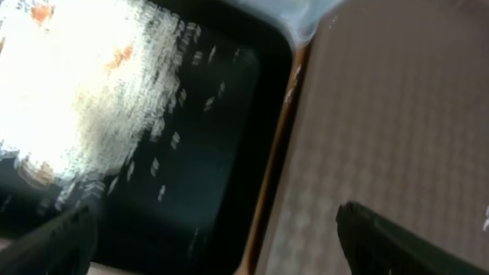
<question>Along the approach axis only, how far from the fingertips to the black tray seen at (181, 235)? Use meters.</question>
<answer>0.071</answer>
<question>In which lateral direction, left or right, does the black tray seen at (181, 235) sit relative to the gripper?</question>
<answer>left</answer>
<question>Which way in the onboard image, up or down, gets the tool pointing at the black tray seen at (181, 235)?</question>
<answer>down</answer>
